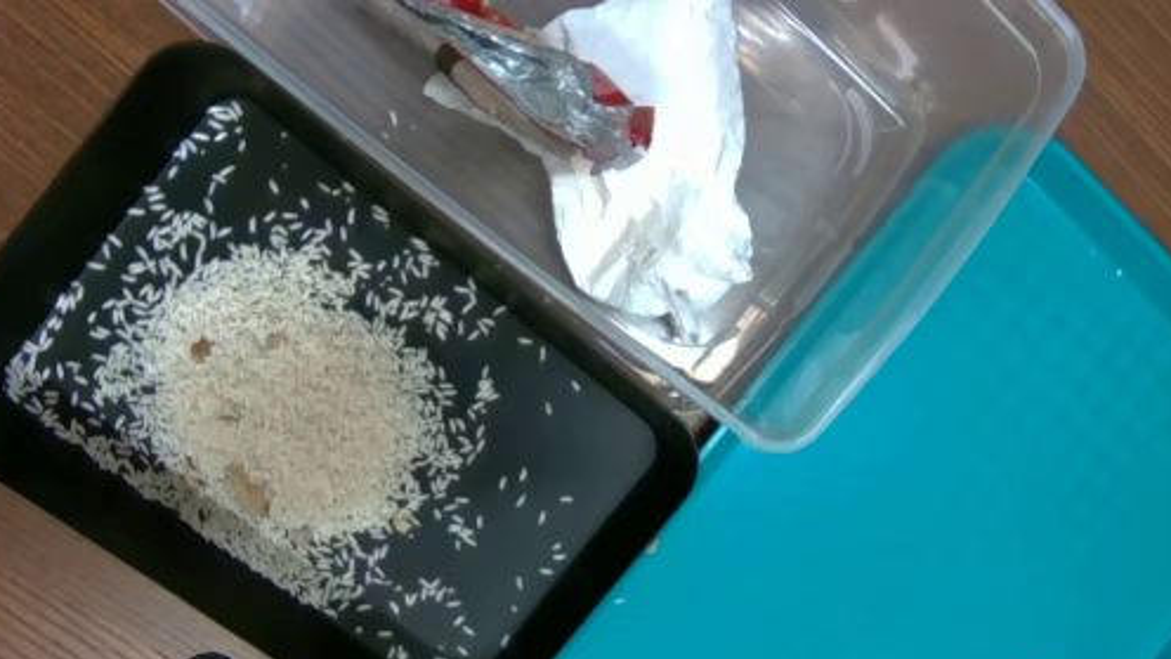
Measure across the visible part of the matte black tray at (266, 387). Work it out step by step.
Actual size ≈ 29.6 cm
Endpoints: (36, 207), (573, 627)
Size in pixels = √((573 − 36)² + (627 − 207)²) = 682 px
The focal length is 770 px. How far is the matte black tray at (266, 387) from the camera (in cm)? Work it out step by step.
Distance = focal length × actual size / size in pixels = 770 × 29.6 / 682 = 33.4 cm
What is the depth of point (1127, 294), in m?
0.391
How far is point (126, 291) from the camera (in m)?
0.326
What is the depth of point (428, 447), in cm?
35.3
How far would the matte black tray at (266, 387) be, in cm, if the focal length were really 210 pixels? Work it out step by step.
Distance = focal length × actual size / size in pixels = 210 × 29.6 / 682 = 9.1 cm
